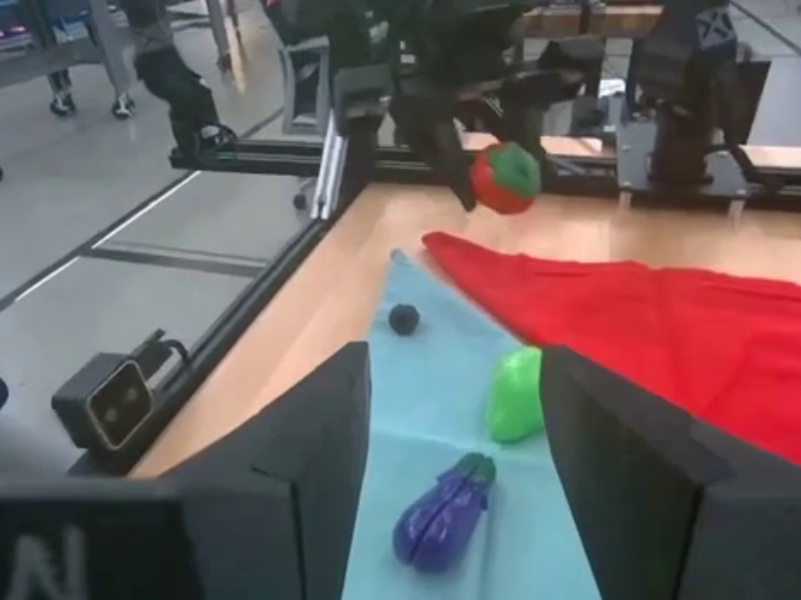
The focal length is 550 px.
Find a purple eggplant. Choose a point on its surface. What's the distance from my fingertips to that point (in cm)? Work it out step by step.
Where the fingertips would meet: at (453, 384), depth: about 10.9 cm
Purple eggplant: at (432, 532), depth: about 26.1 cm
Forward = object depth - fingertip depth = 26.1 - 10.9 = 15.2 cm
Right of the fingertips: about 0.5 cm
Down from the fingertips: about 9.6 cm
Distance = sqrt(forward^2 + right^2 + down^2) = sqrt(15.2^2 + 0.5^2 + 9.6^2) = 18.0 cm
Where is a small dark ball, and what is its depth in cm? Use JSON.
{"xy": [403, 316], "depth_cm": 43.2}
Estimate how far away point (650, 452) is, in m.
0.069
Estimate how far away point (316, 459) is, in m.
0.070
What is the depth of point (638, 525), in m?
0.072
